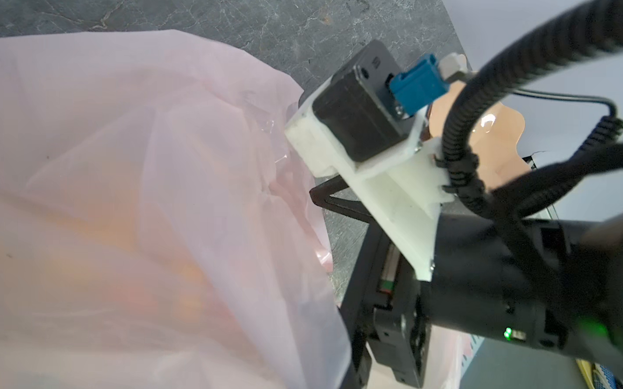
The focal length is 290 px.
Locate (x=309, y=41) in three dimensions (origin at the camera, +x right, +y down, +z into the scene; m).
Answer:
(-0.002, -0.197, 0.397)

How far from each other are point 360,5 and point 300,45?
0.481 ft

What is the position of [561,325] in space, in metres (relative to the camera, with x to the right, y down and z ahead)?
(0.100, 0.049, 0.118)

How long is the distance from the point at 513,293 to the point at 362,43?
409mm

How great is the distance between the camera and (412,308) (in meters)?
0.13

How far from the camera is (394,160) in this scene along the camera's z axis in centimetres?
11.0

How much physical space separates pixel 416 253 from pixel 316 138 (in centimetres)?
6.5

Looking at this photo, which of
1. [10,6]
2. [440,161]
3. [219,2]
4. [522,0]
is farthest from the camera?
[522,0]

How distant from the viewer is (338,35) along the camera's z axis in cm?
42.5

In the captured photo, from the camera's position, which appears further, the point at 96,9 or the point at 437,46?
the point at 437,46

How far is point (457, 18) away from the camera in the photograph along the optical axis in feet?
1.91

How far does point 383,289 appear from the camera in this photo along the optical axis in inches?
5.30

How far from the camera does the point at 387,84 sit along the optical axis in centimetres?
10.7

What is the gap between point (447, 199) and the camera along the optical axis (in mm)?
132

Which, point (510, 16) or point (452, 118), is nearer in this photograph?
point (452, 118)

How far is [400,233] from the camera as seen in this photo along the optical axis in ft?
0.42

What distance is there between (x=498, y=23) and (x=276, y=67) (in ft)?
1.54

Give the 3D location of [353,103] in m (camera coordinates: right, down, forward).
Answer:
(0.015, -0.031, 0.104)

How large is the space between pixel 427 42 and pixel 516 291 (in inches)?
20.39

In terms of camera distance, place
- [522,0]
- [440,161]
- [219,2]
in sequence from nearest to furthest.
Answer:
[440,161]
[219,2]
[522,0]

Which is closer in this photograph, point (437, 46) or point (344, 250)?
point (344, 250)

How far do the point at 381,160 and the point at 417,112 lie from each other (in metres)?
0.02

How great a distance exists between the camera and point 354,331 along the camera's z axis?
128mm
